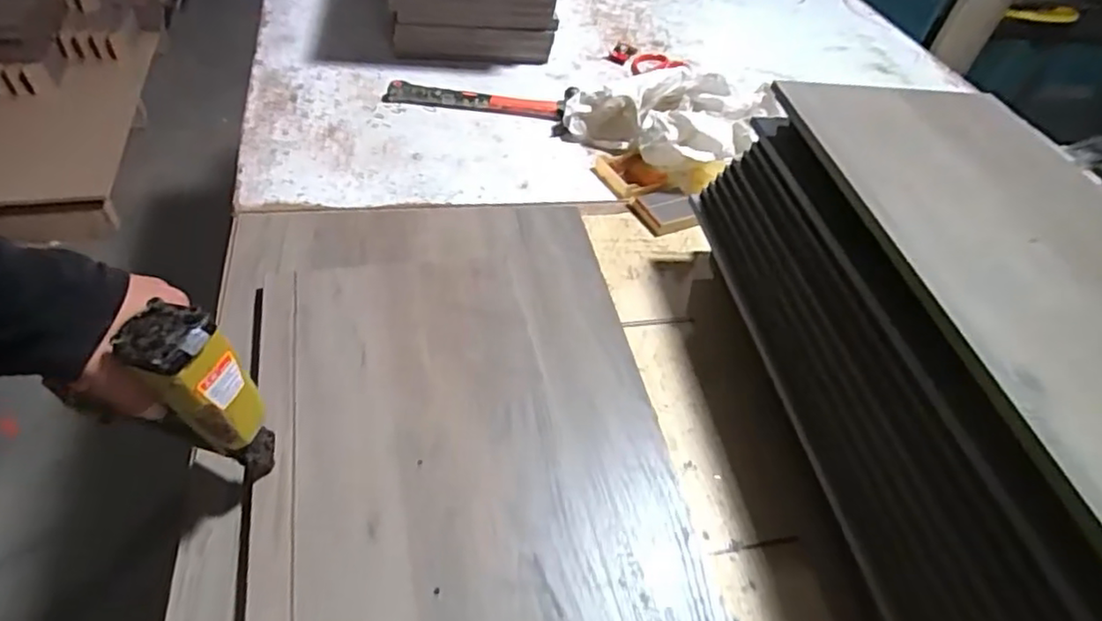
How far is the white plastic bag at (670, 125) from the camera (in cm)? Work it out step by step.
Endpoints: (570, 136), (776, 100)
Physical span ≈ 27.7 cm
Apparent span = √((776 - 570)² + (136 - 100)²) = 209 px
Focal length ≈ 630 px
Depth = focal length · physical span / apparent span = 630 · 27.7 / 209 = 83.5 cm
